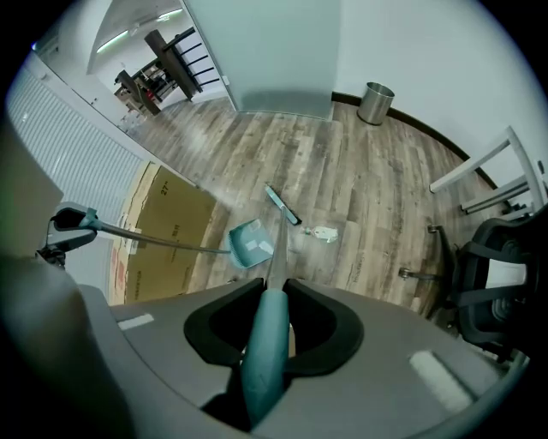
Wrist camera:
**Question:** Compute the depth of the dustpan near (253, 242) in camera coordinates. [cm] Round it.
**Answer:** That's 73 centimeters.

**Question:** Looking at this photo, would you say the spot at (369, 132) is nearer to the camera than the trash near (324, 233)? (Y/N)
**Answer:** N.

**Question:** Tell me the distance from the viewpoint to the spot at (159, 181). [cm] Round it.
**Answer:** Roughly 43 centimeters from the viewpoint.

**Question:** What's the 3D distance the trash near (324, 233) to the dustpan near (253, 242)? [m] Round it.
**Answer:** About 0.40 meters apart.

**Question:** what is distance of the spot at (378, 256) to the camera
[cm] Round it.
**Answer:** Around 60 centimeters.

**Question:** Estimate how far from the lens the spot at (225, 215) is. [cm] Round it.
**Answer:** It's 81 centimeters away.

